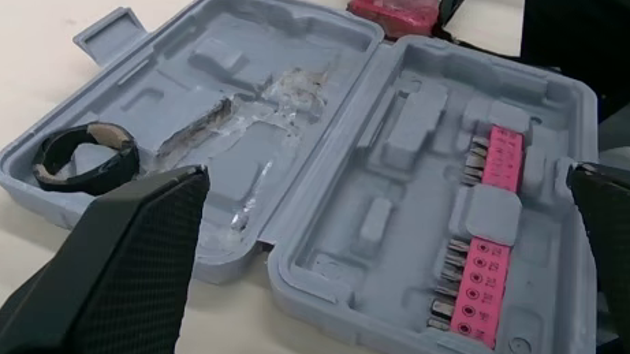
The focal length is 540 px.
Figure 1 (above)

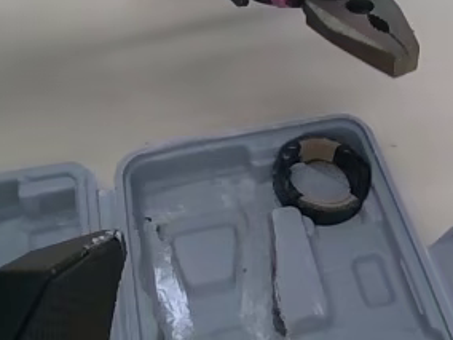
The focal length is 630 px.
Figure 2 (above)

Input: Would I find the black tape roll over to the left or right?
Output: Right.
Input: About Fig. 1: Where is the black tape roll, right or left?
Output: Left.
